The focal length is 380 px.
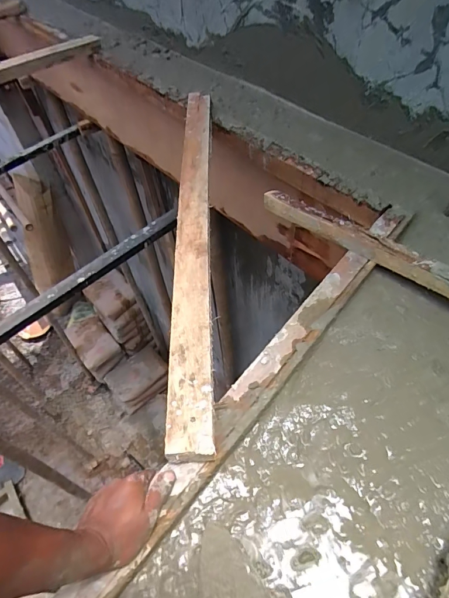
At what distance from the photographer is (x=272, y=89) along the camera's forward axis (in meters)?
1.085

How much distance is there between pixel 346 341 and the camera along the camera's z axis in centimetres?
60.7

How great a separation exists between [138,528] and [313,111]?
102.6cm

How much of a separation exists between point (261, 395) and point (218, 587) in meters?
0.222

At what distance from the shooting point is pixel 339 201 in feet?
2.730

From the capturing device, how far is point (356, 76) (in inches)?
35.47

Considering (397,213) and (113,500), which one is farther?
(397,213)

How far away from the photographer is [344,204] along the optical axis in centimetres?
82.2

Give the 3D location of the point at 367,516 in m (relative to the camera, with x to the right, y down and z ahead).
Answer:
(0.171, 0.260, 0.457)

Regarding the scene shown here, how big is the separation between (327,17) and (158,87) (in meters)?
0.551

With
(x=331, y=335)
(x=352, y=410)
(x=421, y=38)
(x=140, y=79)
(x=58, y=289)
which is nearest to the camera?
(x=352, y=410)

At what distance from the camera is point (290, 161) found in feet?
2.920

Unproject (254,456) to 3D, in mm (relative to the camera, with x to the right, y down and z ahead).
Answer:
(40, 211, 511)

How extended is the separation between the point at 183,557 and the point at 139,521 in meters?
0.074

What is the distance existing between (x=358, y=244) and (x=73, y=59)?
1.329 m

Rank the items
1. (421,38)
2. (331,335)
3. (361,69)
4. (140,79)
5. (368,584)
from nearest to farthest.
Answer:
(368,584) < (331,335) < (421,38) < (361,69) < (140,79)

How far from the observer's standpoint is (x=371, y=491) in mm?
474

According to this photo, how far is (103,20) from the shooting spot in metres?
1.659

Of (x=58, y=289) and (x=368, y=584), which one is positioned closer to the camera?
(x=368, y=584)

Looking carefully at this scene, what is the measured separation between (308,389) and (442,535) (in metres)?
0.226

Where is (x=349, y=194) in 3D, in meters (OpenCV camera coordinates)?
(0.265, -0.222, 0.812)

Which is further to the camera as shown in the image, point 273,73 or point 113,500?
point 273,73

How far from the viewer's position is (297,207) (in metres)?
0.769
